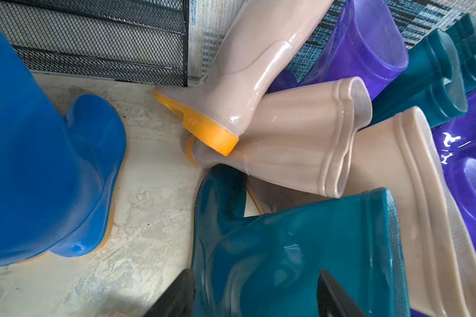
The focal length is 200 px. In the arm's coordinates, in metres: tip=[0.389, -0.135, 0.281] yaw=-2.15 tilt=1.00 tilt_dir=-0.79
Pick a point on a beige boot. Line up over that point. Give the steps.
Beige boot: pixel (277, 19)
Where the gripper would land: (215, 281)
Error right in the image ≈ 0.033 m
Error up in the image ≈ 0.259 m
Image right, in the arm's axes = (cos(yaw), sin(yaw)) = (cos(-2.15), sin(-2.15)) = (-0.547, -0.837)
Image up, in the arm's axes = (-sin(yaw), cos(yaw)) = (0.837, -0.547)
Move = error right × image right + error up × image up = 0.033 × (-0.547, -0.837) + 0.259 × (0.837, -0.547) = (0.199, -0.169) m
New position = tip + move = (0.389, -0.135) + (0.199, -0.169) = (0.588, -0.304) m
Distance to move = √(0.199² + (-0.169)²) = 0.261 m
Lined up to begin with (within 0.02 m)? 0.261 ≥ 0.02, so no
